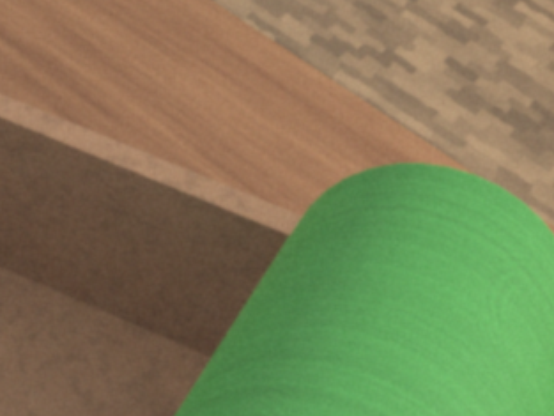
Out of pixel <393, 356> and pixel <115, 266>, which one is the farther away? The more distant is pixel <115, 266>.
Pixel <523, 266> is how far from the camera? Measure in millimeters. Around 364 mm.
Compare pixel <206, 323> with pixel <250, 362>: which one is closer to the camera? Closer: pixel <250, 362>
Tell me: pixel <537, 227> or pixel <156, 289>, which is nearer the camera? Pixel <537, 227> sits closer.
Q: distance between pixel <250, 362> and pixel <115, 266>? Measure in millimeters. roughly 151 mm
